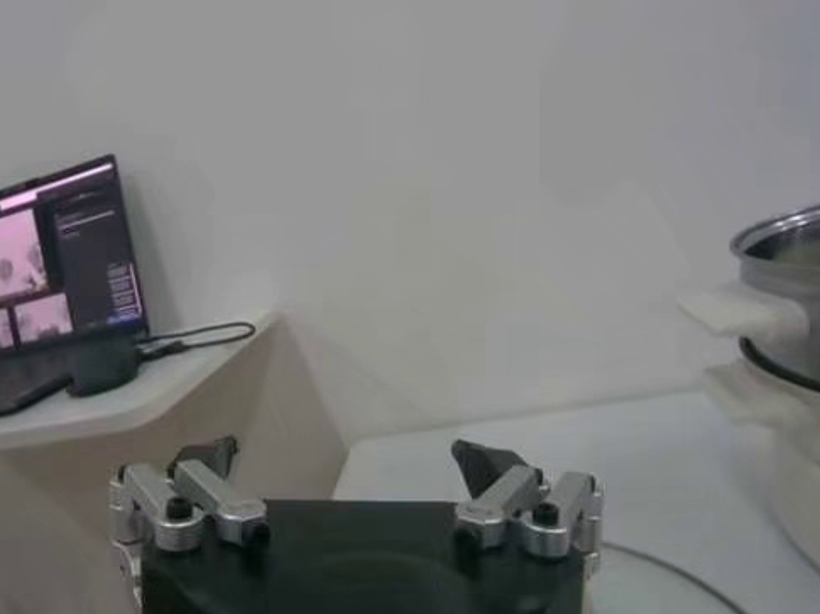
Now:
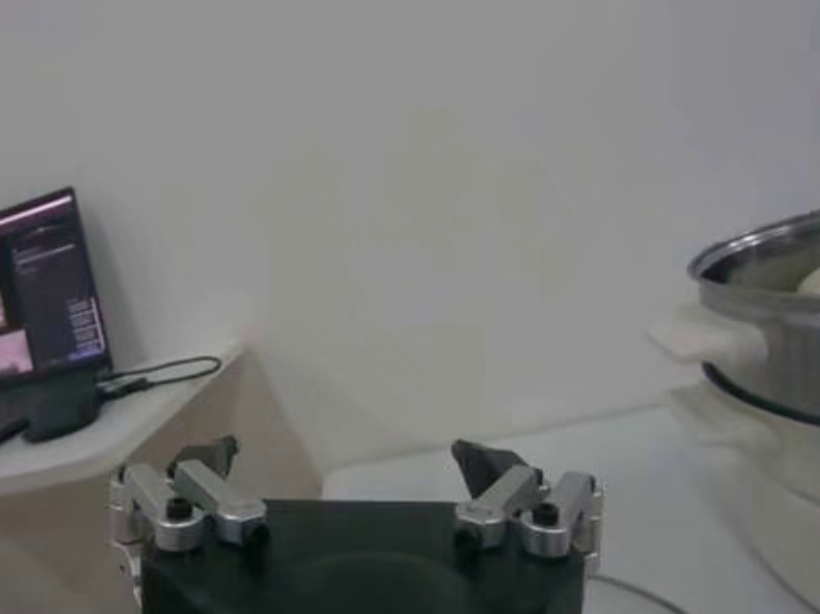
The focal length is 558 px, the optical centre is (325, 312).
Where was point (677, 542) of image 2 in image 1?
[702, 519]
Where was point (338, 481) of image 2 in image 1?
[362, 454]
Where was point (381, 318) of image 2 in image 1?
[412, 291]
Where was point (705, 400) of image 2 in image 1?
[741, 376]
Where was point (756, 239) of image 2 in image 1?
[804, 219]
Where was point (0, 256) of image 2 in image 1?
[44, 221]
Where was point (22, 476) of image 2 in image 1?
[67, 426]
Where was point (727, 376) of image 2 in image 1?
[764, 352]
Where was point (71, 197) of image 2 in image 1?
[112, 164]
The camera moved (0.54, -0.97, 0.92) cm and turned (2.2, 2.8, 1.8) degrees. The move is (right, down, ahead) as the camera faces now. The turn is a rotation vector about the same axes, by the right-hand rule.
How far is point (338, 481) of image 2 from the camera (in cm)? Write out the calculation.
Match in image 1: (362, 454)
Lens distortion: small
Corrected for the turn = (362, 454) rotated by (-2.2, -2.8, -1.8) degrees = (340, 476)
Parallax in y = 476 − 481 = -5 px, too small to triangulate
Depth ≈ 71.6 cm
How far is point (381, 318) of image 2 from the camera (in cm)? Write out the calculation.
Match in image 1: (412, 291)
Lens distortion: small
Corrected for the turn = (412, 291) rotated by (-2.2, -2.8, -1.8) degrees = (384, 310)
Parallax in y = 310 − 318 = -8 px, too small to triangulate
Depth ≈ 71.2 cm
